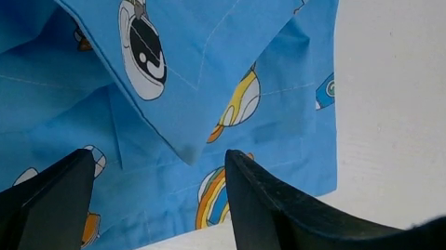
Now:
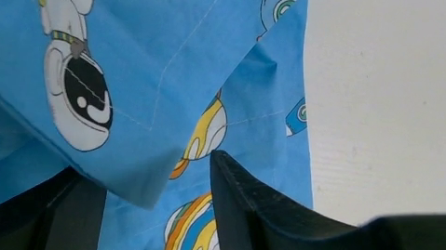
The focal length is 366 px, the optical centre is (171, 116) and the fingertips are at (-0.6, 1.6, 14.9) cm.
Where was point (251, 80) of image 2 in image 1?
[285, 53]
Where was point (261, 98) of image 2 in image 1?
[293, 71]
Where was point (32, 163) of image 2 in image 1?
[85, 119]
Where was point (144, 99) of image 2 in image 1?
[192, 62]
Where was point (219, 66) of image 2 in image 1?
[257, 36]
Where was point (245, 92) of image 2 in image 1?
[278, 65]
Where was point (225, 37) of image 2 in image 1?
[265, 9]
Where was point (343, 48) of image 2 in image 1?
[373, 27]
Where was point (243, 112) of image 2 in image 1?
[276, 84]
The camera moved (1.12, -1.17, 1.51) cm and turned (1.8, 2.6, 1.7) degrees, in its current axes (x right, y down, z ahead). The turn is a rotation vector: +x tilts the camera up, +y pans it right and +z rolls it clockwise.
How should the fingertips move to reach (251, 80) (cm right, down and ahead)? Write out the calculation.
Same point in image 1: (285, 53)
Lens distortion: small
Without the rotation = (285, 53) rotated by (-1.8, -2.6, -1.7) degrees = (265, 62)
Disparity in y = 62 - 80 = -18 px
Pixels from centre = 62 - 116 = -54 px
Depth = (focal length × move down - pixels from centre × move ahead) / disparity = (366 × (-1.17) - (-54) × 1.51) / (-18) = (-428.22 - (-81.54)) / (-18) = -346.68 / (-18) = 19.3 cm
Right of the camera = (x - centre x) × depth / focal length = (251 - 171) × 19.3 / 366 = 4.2 cm
Down from the camera = (y - centre y) × depth / focal length = (80 - 116) × 19.3 / 366 = -1.9 cm
From the fingertips = (right, down, depth) - fingertips = (4.2, -1.9, 19.3) - (-0.6, 1.6, 14.9) = (4.8, -3.5, 4.4) cm
Between the fingers? no
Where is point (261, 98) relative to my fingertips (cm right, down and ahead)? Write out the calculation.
Same point in image 1: (293, 71)
Lens distortion: small
Without the rotation = (293, 71) rotated by (-1.8, -2.6, -1.7) degrees = (273, 80)
Disparity in y = 80 - 98 = -18 px
Pixels from centre = 80 - 116 = -36 px
Depth = (focal length × move down - pixels from centre × move ahead) / disparity = (366 × (-1.17) - (-36) × 1.51) / (-18) = (-428.22 - (-54.36)) / (-18) = -373.86 / (-18) = 20.8 cm
Right of the camera = (x - centre x) × depth / focal length = (261 - 171) × 20.8 / 366 = 5.1 cm
Down from the camera = (y - centre y) × depth / focal length = (98 - 116) × 20.8 / 366 = -1.0 cm
From the fingertips = (right, down, depth) - fingertips = (5.1, -1.0, 20.8) - (-0.6, 1.6, 14.9) = (5.7, -2.6, 5.9) cm
Between the fingers? no
